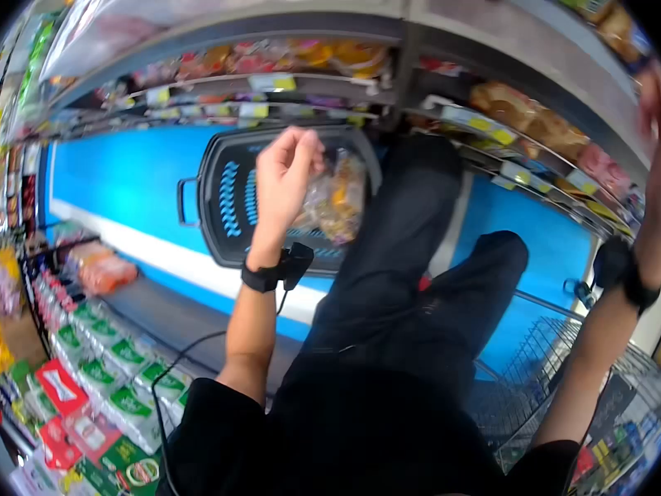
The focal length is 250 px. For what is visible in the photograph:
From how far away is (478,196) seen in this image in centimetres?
77.8

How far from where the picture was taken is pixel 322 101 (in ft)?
1.753

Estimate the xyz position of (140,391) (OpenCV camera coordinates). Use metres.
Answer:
(-0.654, 0.488, 0.584)

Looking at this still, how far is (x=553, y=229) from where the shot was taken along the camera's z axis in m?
0.685

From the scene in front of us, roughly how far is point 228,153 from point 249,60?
0.367 metres

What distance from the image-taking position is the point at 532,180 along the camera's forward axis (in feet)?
1.579

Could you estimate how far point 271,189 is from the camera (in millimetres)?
264

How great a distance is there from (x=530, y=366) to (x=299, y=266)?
590 millimetres

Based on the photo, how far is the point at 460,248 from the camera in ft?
2.853

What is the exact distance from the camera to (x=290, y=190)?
263mm

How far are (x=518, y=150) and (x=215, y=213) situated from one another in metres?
0.769

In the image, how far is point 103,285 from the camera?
0.948 meters

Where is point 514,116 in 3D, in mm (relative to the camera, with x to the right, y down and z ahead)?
(294, -213, 283)

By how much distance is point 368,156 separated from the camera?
1.829 ft

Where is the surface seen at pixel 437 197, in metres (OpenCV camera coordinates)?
(0.181, -0.085, 0.396)
